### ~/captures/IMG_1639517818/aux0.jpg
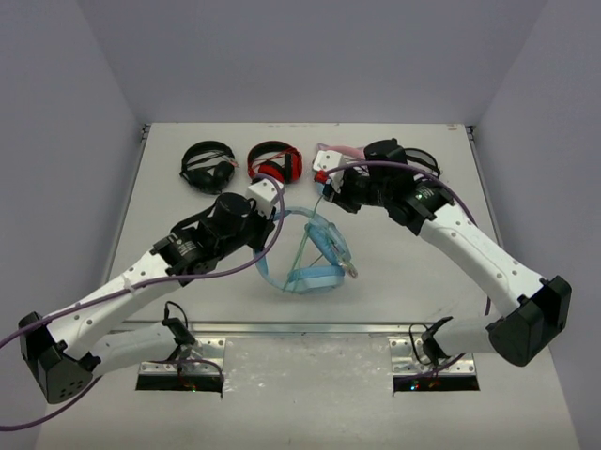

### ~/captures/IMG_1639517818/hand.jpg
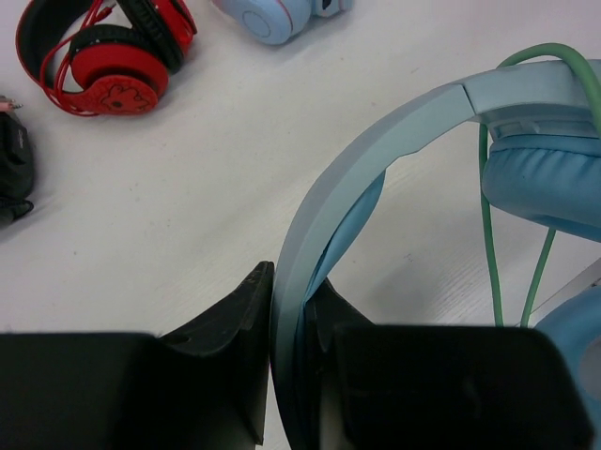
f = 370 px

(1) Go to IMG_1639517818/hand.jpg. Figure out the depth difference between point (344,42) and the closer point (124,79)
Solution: 8cm.
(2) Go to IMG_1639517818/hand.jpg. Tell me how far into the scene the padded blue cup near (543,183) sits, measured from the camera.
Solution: 11cm.
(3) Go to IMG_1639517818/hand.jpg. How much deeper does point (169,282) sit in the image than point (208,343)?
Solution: 30cm.
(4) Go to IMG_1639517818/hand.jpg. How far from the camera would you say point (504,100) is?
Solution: 10cm.
